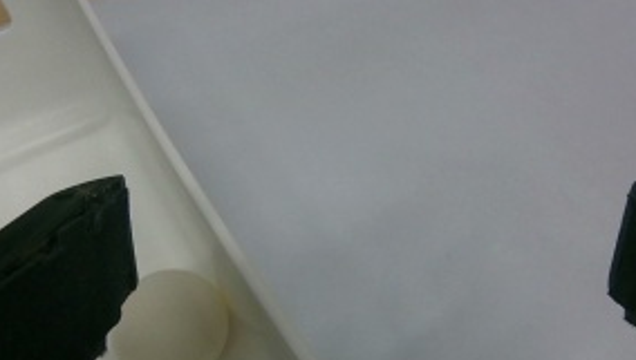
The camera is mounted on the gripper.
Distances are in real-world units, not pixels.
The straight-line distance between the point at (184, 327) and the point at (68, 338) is 0.11 m.
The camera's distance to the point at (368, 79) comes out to 0.29 m.
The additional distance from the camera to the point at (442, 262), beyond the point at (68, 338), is 0.15 m.
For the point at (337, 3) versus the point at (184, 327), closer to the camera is the point at (184, 327).
